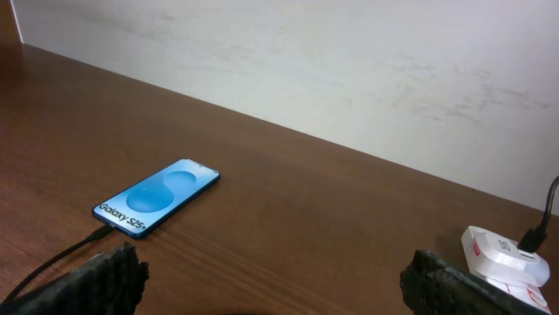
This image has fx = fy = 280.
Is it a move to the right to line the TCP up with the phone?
No

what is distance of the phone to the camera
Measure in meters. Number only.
0.338

